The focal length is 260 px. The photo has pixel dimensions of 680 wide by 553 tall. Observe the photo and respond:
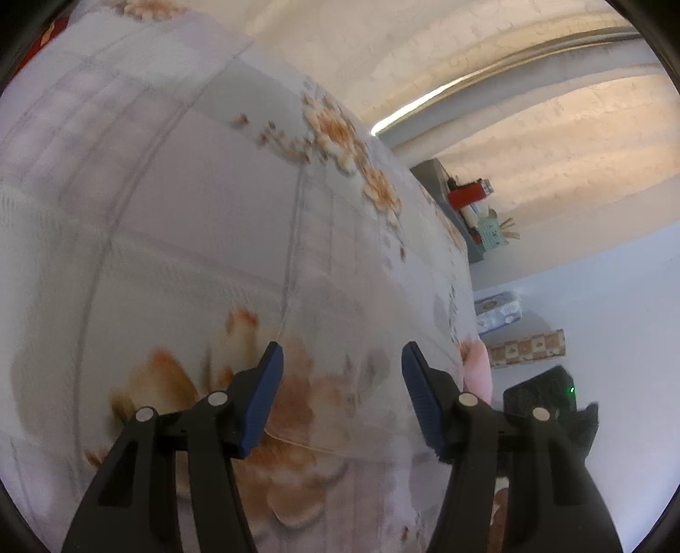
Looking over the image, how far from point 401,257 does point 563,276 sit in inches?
57.83

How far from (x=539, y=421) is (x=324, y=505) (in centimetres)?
13.0

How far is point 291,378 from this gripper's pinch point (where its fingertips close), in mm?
30

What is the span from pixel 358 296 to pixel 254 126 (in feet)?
0.489

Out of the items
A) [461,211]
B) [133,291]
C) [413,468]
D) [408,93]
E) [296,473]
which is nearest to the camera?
[133,291]

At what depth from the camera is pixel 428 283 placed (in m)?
0.302

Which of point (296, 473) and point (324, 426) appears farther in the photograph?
point (324, 426)

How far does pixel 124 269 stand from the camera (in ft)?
0.261

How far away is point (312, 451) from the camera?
0.125m

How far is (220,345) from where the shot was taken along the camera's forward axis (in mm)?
107

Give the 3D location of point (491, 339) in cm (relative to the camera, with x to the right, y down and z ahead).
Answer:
(108.4, 38.1, 162.5)

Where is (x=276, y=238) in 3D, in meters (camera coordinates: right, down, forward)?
(-0.038, -0.028, 0.148)

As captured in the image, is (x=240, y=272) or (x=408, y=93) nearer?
(x=240, y=272)

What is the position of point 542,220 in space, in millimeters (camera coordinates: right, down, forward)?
(1137, -369, 1107)

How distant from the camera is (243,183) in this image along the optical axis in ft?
0.456

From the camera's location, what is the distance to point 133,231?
0.085 meters

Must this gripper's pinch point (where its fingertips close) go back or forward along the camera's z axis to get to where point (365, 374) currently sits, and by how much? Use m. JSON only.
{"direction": "forward", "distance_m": 0.045}

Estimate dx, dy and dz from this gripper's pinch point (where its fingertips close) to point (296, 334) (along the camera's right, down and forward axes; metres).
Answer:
(-0.024, -0.008, 0.012)

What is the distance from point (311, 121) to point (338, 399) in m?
0.235

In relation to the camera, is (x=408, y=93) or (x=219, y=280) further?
(x=408, y=93)

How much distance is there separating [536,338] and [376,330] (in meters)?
1.671

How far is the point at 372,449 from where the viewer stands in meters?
0.160

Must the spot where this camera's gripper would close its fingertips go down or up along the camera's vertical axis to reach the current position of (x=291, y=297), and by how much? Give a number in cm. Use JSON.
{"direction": "up", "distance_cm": 2.8}

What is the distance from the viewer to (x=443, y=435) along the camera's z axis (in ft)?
0.223

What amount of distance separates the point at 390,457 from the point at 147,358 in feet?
0.604

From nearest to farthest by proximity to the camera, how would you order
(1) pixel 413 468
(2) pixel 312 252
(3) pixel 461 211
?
(2) pixel 312 252
(1) pixel 413 468
(3) pixel 461 211

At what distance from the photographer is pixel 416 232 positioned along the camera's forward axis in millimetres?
316
